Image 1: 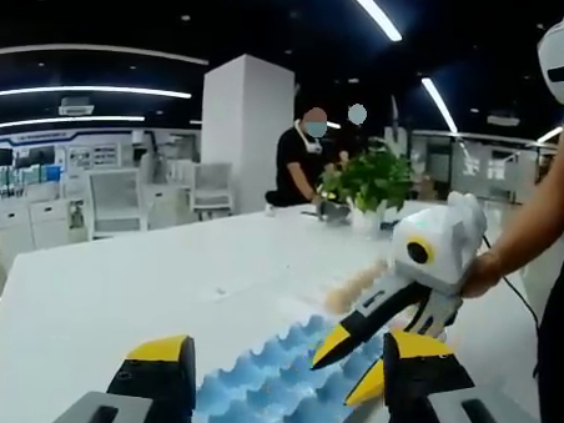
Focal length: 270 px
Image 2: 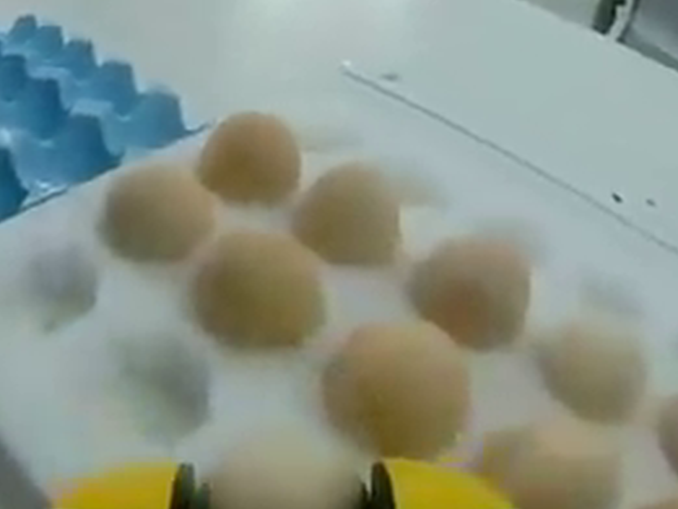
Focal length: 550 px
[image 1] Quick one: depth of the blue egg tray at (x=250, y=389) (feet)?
Close to 0.7 feet.
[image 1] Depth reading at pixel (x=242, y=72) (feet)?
Its depth is about 10.7 feet.
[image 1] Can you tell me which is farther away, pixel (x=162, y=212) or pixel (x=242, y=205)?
Probably pixel (x=242, y=205).
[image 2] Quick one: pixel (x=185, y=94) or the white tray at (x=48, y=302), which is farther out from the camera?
Pixel (x=185, y=94) is more distant.
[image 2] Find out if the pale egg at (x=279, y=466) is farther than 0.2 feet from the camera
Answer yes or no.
yes
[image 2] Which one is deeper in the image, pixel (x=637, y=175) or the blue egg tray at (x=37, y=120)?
I think pixel (x=637, y=175).
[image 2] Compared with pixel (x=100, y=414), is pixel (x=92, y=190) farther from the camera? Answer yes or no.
yes
